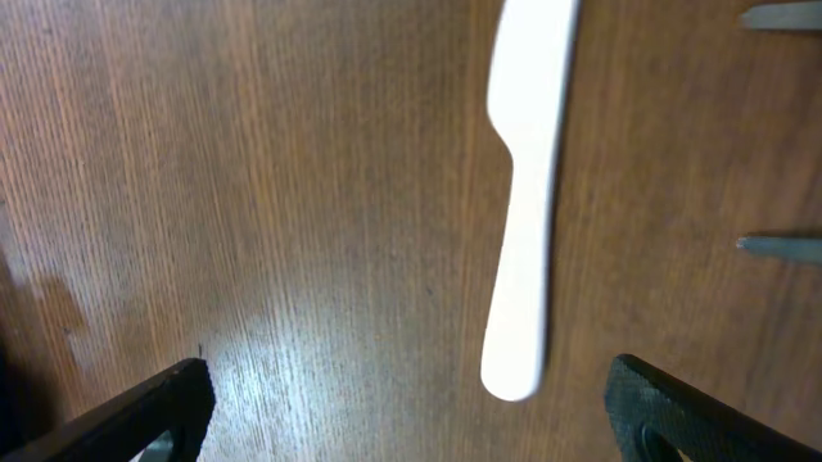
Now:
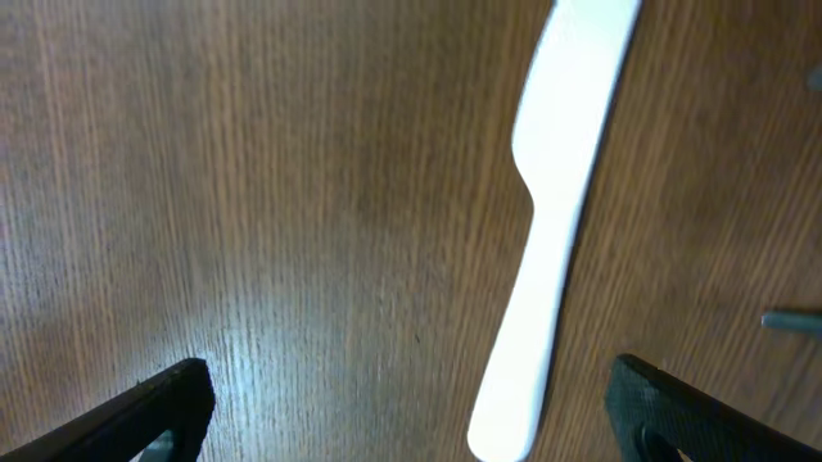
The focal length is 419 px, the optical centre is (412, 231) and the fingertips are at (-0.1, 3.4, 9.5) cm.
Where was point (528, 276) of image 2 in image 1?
[516, 221]
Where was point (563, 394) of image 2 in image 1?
[564, 330]
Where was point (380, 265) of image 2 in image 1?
[390, 224]
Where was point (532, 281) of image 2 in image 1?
[521, 226]
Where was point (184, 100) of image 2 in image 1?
[219, 103]
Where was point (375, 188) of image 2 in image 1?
[378, 158]
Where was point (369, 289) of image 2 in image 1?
[382, 247]
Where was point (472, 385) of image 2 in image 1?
[480, 328]
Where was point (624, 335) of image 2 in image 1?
[612, 271]
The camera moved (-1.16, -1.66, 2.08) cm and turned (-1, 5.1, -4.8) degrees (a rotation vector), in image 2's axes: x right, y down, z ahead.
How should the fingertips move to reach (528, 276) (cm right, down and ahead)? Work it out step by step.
Match in image 1: (516, 221)
Lens distortion: small
Corrected for the turn = (516, 221) rotated by (1, -5.1, 4.8) degrees = (478, 221)
Shift in y = 221 − 276 = -55 px
Pixels from centre = 221 − 231 = -10 px
Depth = (focal length × move down − pixels from centre × move ahead) ÷ shift = (419 × (-1.66) − (-10) × 2.08) ÷ (-55) = (-695.54 − (-20.8)) ÷ (-55) = -674.74 ÷ (-55) = 12.3 cm
Right of the camera = (x − centre x) × depth ÷ focal length = (528 − 412) × 12.3 ÷ 419 = 3.4 cm
Down from the camera = (y − centre y) × depth ÷ focal length = (276 − 231) × 12.3 ÷ 419 = 1.3 cm
Offset = (right, down, depth) − fingertips = (3.4, 1.3, 12.3) − (-0.1, 3.4, 9.5) = (3.5, -2.1, 2.8) cm
Between the fingers? no
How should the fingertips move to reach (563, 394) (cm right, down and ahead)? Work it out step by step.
Match in image 1: (564, 330)
Lens distortion: small
Corrected for the turn = (564, 330) rotated by (1, -5.1, 4.8) degrees = (514, 330)
Shift in y = 330 − 394 = -64 px
Pixels from centre = 330 − 231 = 99 px
Depth = (focal length × move down − pixels from centre × move ahead) ÷ shift = (419 × (-1.66) − 99 × 2.08) ÷ (-64) = (-695.54 − 205.92) ÷ (-64) = -901.46 ÷ (-64) = 14.1 cm
Right of the camera = (x − centre x) × depth ÷ focal length = (563 − 412) × 14.1 ÷ 419 = 5.1 cm
Down from the camera = (y − centre y) × depth ÷ focal length = (394 − 231) × 14.1 ÷ 419 = 5.5 cm
Offset = (right, down, depth) − fingertips = (5.1, 5.5, 14.1) − (-0.1, 3.4, 9.5) = (5.2, 2.1, 4.6) cm
Between the fingers? no
